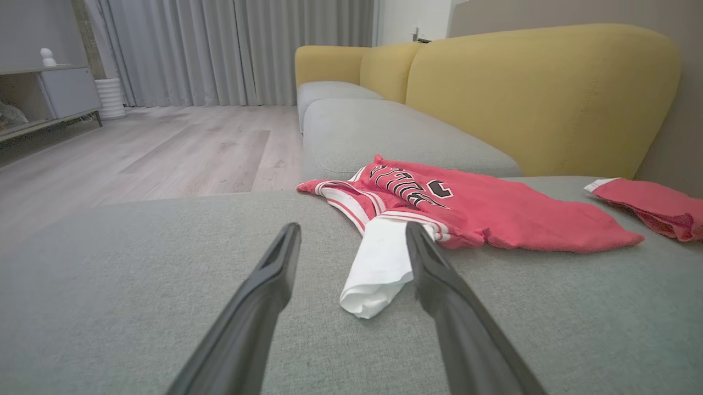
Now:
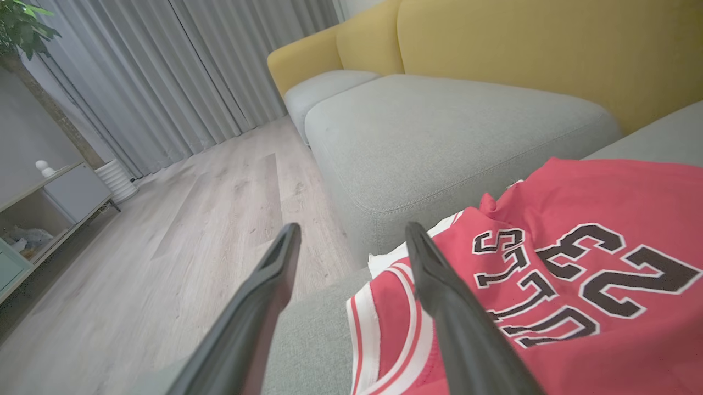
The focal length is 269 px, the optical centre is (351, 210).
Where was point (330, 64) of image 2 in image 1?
[350, 77]
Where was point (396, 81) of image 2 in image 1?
[392, 105]
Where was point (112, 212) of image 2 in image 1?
[93, 124]
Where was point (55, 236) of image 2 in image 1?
[30, 121]
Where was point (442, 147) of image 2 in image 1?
[395, 147]
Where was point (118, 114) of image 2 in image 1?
[138, 41]
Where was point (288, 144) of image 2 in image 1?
[285, 128]
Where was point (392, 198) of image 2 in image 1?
[343, 165]
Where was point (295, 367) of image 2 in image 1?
[230, 204]
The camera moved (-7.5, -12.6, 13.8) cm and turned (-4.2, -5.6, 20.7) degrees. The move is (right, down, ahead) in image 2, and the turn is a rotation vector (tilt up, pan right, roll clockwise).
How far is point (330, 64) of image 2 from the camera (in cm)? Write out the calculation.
In image 1: (350, 77)
Lens distortion: small
Corrected for the turn = (350, 77) rotated by (4.2, 5.6, -20.7) degrees = (324, 57)
Parallax in y = 57 − 64 = -7 px, too small to triangulate
Estimated depth ≈ 232.3 cm
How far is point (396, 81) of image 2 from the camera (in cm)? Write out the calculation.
In image 1: (392, 105)
Lens distortion: small
Corrected for the turn = (392, 105) rotated by (4.2, 5.6, -20.7) degrees = (375, 67)
Parallax in x = 375 − 396 = -21 px
Pixels from centre = 375 − 351 = 24 px
Depth = (focal length × move right − pixels from centre × move ahead) / parallax = (269 × (-7.5) − 24 × 13.8) / (-21) = (-2017.5 − 331.2) / (-21) = -2348.7 / (-21) = 111.8 cm
